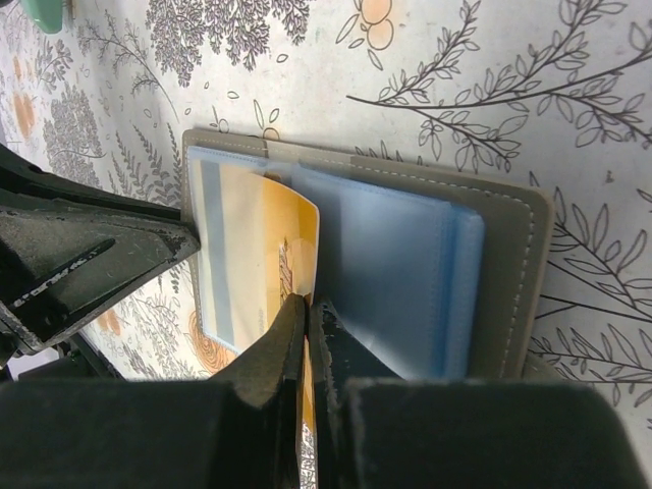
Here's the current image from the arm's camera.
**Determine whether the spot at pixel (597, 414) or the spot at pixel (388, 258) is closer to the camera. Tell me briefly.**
The spot at pixel (597, 414), it seems.

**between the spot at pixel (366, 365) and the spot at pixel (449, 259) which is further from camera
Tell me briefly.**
The farther one is the spot at pixel (449, 259).

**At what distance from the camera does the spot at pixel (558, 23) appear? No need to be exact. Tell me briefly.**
Close to 0.09 metres.

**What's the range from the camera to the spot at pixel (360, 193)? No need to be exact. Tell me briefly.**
Around 0.13 metres.

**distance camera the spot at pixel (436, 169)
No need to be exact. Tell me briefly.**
That's 0.12 metres.

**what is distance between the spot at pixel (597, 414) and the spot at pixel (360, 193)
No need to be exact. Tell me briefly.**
Estimated: 0.10 metres.

